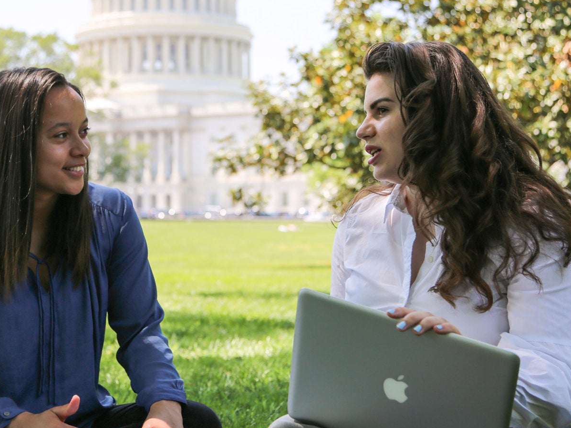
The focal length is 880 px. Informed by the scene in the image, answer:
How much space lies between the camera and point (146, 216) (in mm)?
70890

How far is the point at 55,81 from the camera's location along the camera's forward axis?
2.28 m

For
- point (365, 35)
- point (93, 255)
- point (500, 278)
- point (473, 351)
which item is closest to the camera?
point (473, 351)

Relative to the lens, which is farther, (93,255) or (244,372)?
(244,372)

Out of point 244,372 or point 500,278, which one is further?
point 244,372

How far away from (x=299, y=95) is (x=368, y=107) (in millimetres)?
13137

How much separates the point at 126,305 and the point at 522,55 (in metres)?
10.6

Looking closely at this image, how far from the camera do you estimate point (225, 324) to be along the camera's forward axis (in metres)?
6.66

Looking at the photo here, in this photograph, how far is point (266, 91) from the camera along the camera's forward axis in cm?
1574

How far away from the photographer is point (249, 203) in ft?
53.7

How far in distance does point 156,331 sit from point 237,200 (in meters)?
14.1

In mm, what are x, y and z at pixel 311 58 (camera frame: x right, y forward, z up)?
(425, 14308, 2522)

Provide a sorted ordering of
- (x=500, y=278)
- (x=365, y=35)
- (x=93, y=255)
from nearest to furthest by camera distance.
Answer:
(x=500, y=278) < (x=93, y=255) < (x=365, y=35)

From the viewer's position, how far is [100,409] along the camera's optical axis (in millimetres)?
2470

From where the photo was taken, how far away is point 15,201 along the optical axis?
2.25 m

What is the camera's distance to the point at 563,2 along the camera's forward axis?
42.5ft

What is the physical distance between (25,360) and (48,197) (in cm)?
44

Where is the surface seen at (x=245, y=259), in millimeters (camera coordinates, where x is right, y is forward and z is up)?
(-814, 18073, -944)

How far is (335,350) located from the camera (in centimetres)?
186

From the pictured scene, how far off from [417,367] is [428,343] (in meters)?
0.06

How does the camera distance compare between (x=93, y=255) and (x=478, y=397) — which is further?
(x=93, y=255)

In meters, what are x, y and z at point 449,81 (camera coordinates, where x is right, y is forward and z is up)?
(0.39, 2.10, 0.31)

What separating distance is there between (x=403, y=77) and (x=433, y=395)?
2.59 ft
